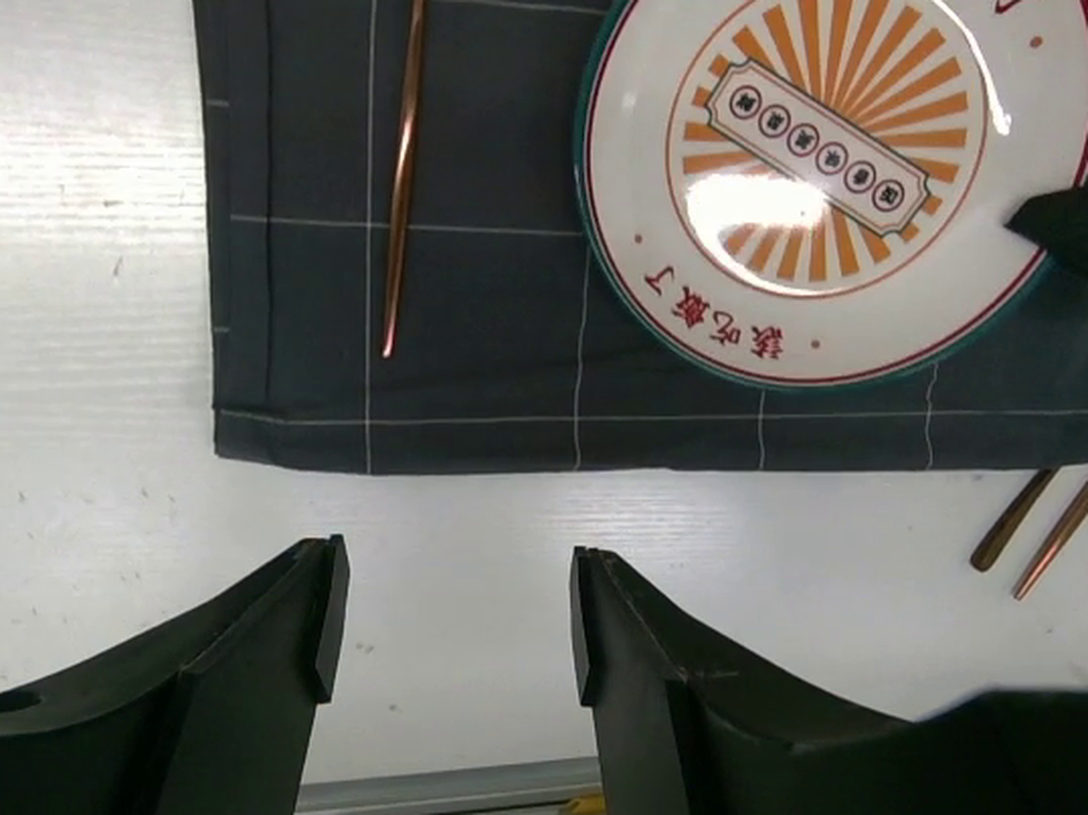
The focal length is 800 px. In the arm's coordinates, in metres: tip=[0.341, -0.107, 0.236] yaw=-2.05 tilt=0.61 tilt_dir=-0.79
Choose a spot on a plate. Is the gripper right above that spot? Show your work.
Plate: pixel (811, 152)
Spot straight below the gripper: (372, 364)
Error right in the picture: about 0.177 m
Error up in the picture: about 0.090 m
Picture right, in the arm's axes = (cos(yaw), sin(yaw)) = (cos(-2.05), sin(-2.05)) = (-0.461, -0.887)
Picture up, in the arm's axes = (-sin(yaw), cos(yaw)) = (0.887, -0.461)
Move = error right * picture right + error up * picture up = 0.177 * (-0.461, -0.887) + 0.090 * (0.887, -0.461) = (-0.002, -0.198) m
New position = tip + move = (0.341, -0.107) + (-0.002, -0.198) = (0.339, -0.305) m
Length of the move = sqrt((-0.002)^2 + (-0.198)^2) = 0.198 m
Lined up (within 0.02 m)? 0.198 >= 0.02, so no
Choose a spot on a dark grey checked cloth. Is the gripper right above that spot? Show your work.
Dark grey checked cloth: pixel (522, 369)
Spot straight below the gripper: (372, 364)
Error right in the picture: about 0.068 m
Error up in the picture: about -0.004 m
Picture right, in the arm's axes = (cos(yaw), sin(yaw)) = (cos(-2.05), sin(-2.05)) = (-0.461, -0.887)
Picture up, in the arm's axes = (-sin(yaw), cos(yaw)) = (0.887, -0.461)
Move = error right * picture right + error up * picture up = 0.068 * (-0.461, -0.887) + (-0.004) * (0.887, -0.461) = (-0.035, -0.058) m
New position = tip + move = (0.341, -0.107) + (-0.035, -0.058) = (0.306, -0.165) m
Length of the move = sqrt((-0.035)^2 + (-0.058)^2) = 0.068 m
Lined up (within 0.02 m)? 0.068 >= 0.02, so no
